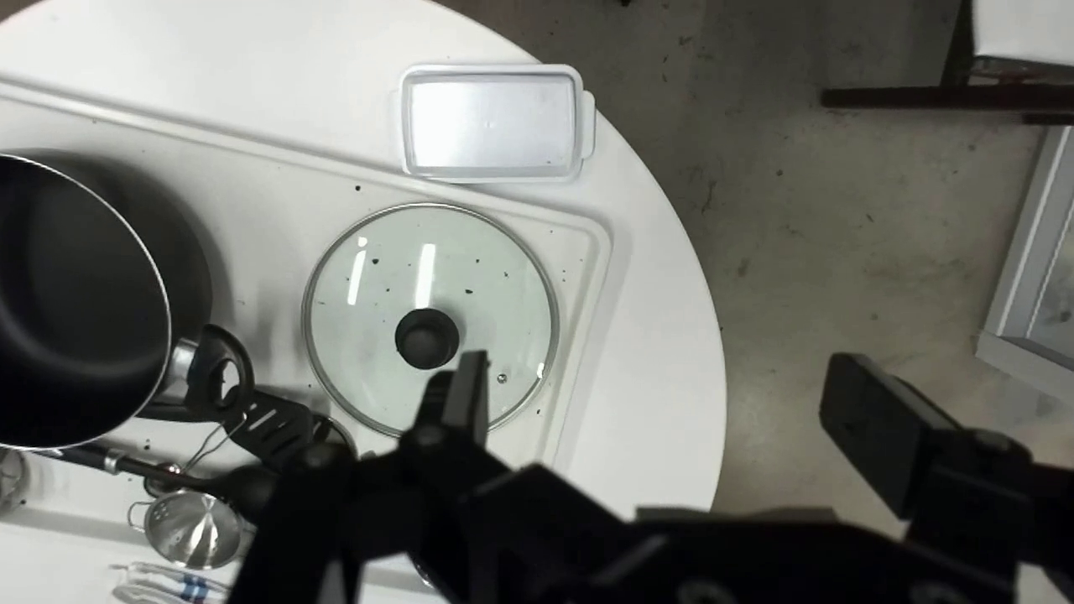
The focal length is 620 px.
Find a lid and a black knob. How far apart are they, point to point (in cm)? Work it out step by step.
Lid: pixel (430, 286), depth ≈ 59.0 cm
Black knob: pixel (426, 332), depth ≈ 55.0 cm
Difference across the image ≈ 4.3 cm
Depth difference = 59.0 - 55.0 = 4.0 cm
Total distance = sqrt(difference across the image^2 + depth difference^2) = sqrt(4.3^2 + 4.0^2) = 5.9 cm
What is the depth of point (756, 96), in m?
1.26
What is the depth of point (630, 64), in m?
1.24
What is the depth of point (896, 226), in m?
1.35
